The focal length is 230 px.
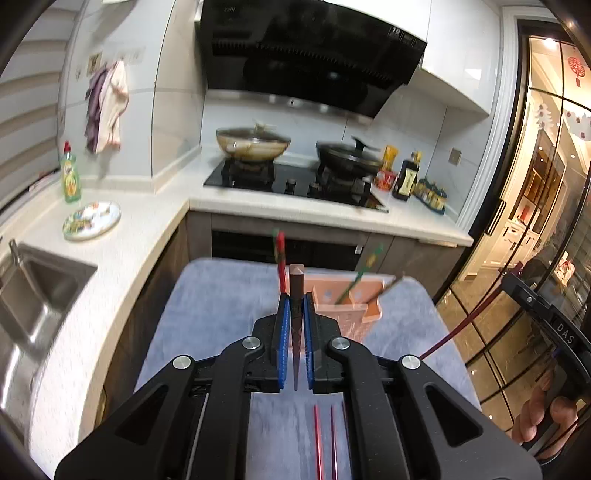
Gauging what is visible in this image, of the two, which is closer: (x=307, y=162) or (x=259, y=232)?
(x=259, y=232)

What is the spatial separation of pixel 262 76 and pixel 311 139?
452mm

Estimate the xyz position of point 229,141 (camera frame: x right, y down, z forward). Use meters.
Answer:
(-0.248, -0.363, 0.765)

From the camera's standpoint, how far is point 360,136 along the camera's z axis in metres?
1.185

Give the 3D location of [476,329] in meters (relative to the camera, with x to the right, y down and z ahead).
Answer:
(1.026, 0.510, 0.913)

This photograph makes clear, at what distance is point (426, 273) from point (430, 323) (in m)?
0.625

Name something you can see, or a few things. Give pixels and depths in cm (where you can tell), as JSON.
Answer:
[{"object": "pink utensil basket", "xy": [355, 307], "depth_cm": 33.0}, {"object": "red chopstick", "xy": [281, 255], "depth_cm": 28.2}, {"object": "sink", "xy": [33, 288]}, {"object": "tabletop", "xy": [222, 295], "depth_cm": 47.8}, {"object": "green detergent bottle", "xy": [70, 174]}, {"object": "patterned plate", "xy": [91, 220]}]

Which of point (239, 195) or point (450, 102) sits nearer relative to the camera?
point (239, 195)

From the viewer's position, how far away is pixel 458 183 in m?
1.036

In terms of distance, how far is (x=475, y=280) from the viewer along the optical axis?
2.138 meters

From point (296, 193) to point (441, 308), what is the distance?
1314mm

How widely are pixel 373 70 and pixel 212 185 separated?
0.814 metres

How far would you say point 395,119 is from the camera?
112.9 centimetres

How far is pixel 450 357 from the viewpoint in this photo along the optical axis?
1.326 feet

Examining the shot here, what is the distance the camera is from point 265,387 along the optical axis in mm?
66

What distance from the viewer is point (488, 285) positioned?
212.1 cm

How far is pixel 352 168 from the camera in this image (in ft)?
2.912

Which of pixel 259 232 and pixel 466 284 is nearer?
pixel 259 232
